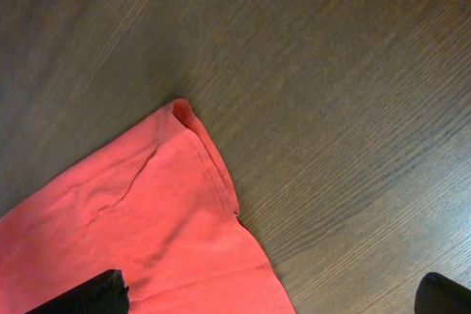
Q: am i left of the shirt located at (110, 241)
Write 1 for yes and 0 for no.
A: 0
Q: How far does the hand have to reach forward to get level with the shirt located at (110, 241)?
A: About 0.204m
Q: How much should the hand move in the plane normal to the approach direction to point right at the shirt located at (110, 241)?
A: Left 0.176m, down 0.137m
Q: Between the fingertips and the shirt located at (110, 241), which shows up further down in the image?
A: The fingertips
